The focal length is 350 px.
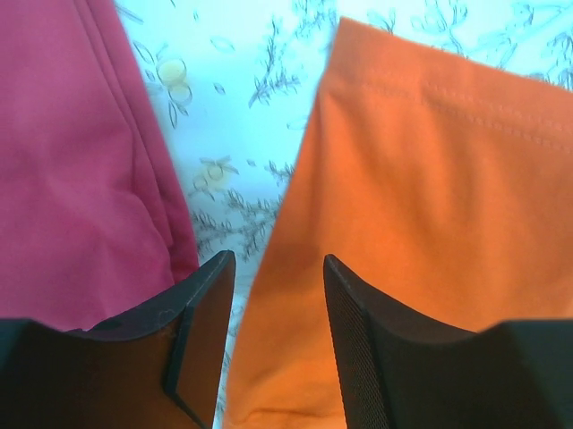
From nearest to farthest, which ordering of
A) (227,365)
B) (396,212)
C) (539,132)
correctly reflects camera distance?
(539,132) → (396,212) → (227,365)

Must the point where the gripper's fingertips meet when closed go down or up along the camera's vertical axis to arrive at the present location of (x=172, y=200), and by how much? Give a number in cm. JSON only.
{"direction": "up", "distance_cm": 2.6}

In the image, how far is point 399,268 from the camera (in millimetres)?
165

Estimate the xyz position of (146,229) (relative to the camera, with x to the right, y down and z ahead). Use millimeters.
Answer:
(-54, 5, 141)

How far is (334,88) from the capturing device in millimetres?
143

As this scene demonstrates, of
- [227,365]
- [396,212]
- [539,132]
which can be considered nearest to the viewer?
[539,132]

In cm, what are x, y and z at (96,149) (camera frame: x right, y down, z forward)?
(-7.3, -2.7, 13.8)

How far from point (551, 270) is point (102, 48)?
202 mm

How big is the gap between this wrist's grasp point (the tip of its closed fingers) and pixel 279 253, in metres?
0.019

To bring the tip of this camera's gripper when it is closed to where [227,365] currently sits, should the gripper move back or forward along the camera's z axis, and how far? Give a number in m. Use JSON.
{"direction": "forward", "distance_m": 0.038}

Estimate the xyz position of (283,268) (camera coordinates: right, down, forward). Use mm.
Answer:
(2, 25, 170)

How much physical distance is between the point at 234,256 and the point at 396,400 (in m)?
0.105

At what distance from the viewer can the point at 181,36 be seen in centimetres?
14.4

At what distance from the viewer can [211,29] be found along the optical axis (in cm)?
14.3

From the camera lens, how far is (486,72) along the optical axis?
0.129 metres

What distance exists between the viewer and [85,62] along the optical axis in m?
0.133

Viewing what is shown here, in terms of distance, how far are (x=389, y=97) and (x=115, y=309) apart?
0.470 feet

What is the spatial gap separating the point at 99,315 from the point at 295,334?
9.2 cm

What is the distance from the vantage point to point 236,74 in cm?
14.7

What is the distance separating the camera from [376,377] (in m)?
0.065

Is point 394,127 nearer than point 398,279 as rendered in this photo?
Yes

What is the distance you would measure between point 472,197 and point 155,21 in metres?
0.149

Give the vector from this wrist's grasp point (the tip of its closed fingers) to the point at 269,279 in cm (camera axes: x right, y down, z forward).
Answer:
(-0.3, 1.2, 2.3)

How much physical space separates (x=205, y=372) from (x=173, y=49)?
0.125m

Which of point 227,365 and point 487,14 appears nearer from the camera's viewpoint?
point 487,14

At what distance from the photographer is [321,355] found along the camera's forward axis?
0.180m
